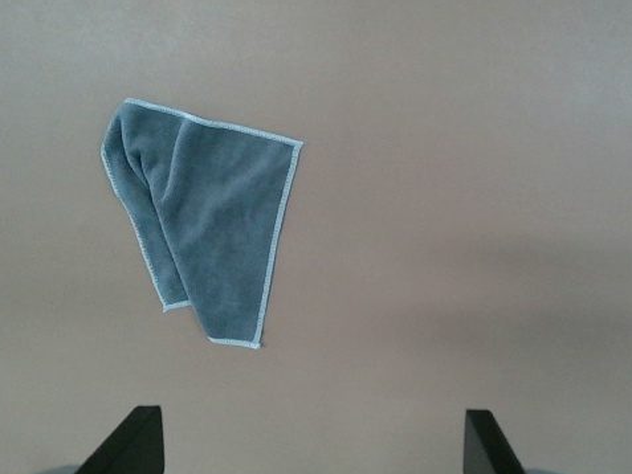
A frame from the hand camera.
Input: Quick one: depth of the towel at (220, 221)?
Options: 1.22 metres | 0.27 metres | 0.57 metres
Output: 0.57 metres
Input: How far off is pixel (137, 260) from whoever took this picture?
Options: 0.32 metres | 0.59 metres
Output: 0.59 metres
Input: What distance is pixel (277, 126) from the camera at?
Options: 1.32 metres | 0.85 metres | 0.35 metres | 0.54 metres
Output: 0.54 metres
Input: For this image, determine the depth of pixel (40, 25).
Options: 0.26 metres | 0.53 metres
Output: 0.53 metres
